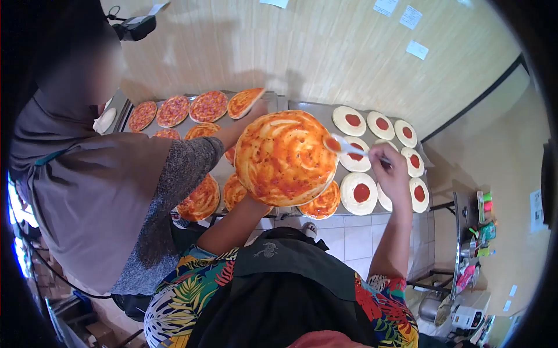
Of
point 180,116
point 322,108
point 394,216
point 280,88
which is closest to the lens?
point 394,216

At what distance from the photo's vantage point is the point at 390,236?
319 mm

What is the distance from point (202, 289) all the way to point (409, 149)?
1.186m

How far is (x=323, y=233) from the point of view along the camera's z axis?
1.414 m

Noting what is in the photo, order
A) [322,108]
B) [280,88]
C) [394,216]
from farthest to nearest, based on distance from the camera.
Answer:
[322,108] → [280,88] → [394,216]

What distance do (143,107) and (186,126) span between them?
1.165 ft

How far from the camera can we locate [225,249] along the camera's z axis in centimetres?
32.7

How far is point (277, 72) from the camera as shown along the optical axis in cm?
73.1

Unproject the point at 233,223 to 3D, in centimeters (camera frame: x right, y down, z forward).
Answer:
(-10.0, 8.2, 34.5)

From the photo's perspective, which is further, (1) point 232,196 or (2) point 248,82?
(2) point 248,82

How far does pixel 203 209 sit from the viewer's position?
615 millimetres

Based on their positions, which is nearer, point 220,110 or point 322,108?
point 220,110

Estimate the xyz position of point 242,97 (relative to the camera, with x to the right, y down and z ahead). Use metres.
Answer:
(-0.194, -0.415, 0.775)

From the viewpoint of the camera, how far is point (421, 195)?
80.4 cm

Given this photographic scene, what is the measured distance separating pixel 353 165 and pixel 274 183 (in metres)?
0.595

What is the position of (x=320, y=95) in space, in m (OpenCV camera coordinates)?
(0.209, -0.481, 0.878)

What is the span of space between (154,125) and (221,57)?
481mm

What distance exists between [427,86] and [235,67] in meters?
1.030

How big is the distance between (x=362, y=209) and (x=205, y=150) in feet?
2.229

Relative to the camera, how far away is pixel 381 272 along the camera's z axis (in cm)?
32.2

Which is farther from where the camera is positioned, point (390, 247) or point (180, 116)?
point (180, 116)

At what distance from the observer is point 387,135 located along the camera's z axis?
882 millimetres

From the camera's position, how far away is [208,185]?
0.650 meters
